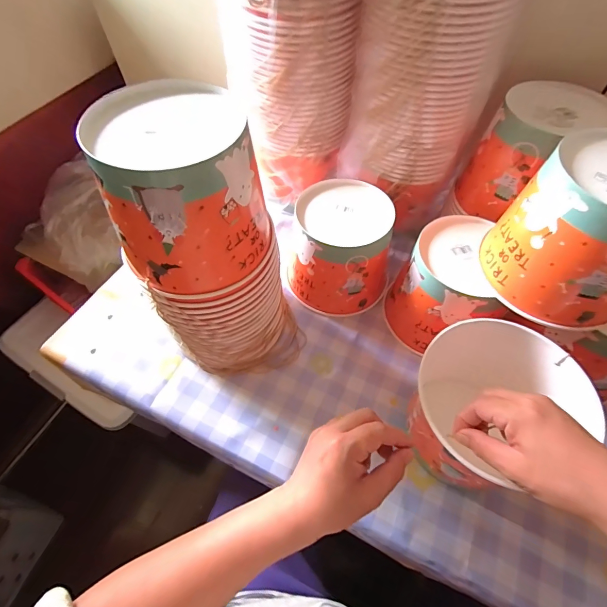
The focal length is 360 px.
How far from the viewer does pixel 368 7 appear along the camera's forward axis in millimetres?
403

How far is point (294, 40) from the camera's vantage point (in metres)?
0.423

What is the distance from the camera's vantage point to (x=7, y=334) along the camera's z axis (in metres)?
0.933

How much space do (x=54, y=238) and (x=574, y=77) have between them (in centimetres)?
102.8

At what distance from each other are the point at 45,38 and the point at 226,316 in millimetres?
1065

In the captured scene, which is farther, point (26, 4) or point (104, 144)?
point (26, 4)

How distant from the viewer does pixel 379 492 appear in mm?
300

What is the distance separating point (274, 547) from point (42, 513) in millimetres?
966

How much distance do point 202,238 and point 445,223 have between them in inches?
12.52

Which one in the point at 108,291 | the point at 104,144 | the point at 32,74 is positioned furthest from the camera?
the point at 32,74

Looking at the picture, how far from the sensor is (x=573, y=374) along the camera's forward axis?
358 mm

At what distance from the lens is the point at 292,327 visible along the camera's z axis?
0.532 m

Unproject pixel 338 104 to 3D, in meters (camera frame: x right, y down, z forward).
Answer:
(0.051, -0.286, 0.517)

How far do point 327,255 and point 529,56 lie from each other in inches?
20.38

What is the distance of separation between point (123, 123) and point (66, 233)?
0.609 m

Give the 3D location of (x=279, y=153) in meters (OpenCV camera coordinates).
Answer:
(-0.036, -0.226, 0.542)

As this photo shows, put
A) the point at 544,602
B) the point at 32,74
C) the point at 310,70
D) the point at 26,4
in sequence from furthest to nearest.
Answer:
the point at 32,74 → the point at 26,4 → the point at 310,70 → the point at 544,602

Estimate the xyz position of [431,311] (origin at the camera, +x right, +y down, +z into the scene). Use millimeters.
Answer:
(159, 10, 448)

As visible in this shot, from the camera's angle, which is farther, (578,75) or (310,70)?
(578,75)

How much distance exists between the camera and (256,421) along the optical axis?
1.511 ft

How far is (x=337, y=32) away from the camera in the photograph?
432 millimetres

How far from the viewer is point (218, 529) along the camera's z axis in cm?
31.2

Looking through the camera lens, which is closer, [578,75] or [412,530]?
[412,530]
